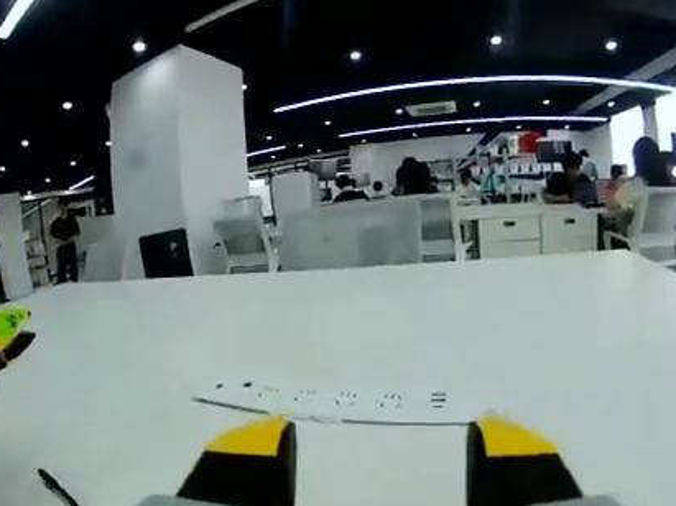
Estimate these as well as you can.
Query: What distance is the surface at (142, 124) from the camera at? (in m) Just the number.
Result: 2.64
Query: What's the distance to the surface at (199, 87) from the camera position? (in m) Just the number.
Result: 2.75
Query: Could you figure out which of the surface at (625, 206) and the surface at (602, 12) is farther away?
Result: surface at (602, 12)
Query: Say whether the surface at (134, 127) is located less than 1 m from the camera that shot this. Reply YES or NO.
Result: NO
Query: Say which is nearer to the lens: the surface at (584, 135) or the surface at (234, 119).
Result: surface at (234, 119)
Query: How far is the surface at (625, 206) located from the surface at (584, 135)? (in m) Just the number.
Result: 4.49
